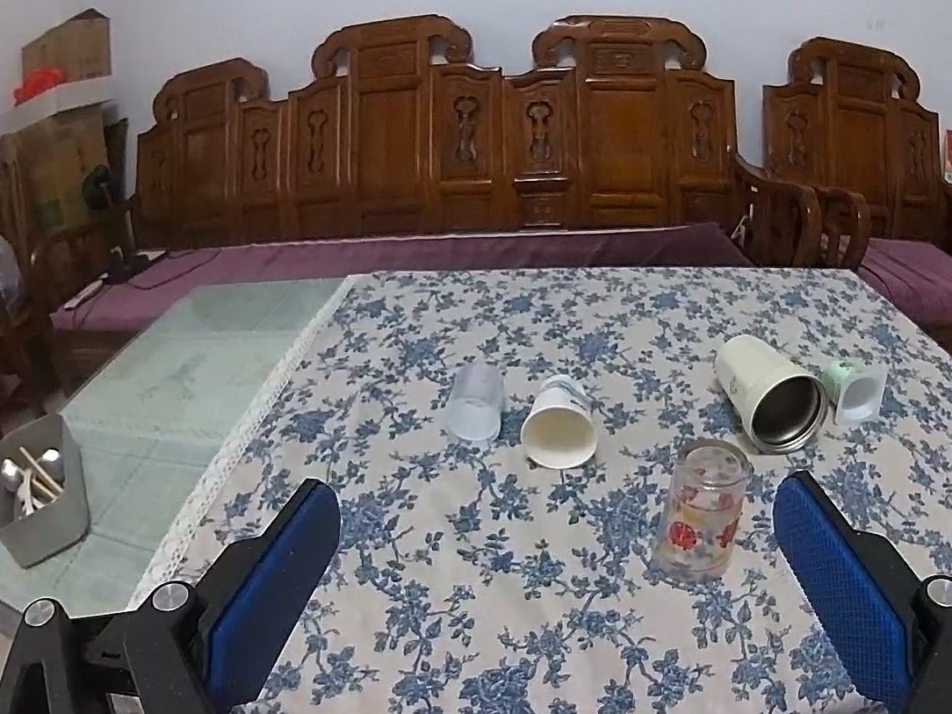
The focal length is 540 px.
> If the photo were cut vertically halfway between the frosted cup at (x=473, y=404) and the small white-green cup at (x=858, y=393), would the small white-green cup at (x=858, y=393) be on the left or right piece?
right
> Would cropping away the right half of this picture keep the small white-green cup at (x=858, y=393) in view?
no
